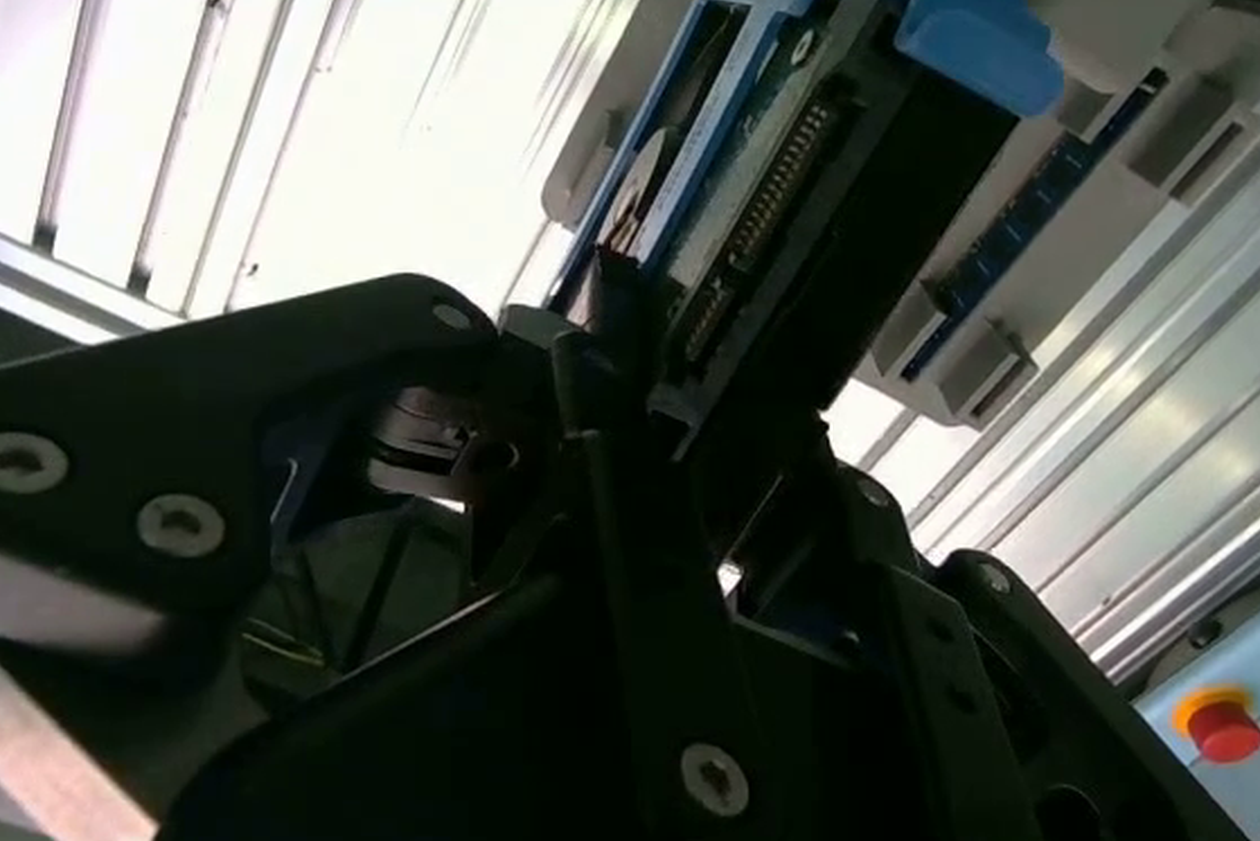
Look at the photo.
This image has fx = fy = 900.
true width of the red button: 2.7 centimeters
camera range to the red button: 41.3 centimeters
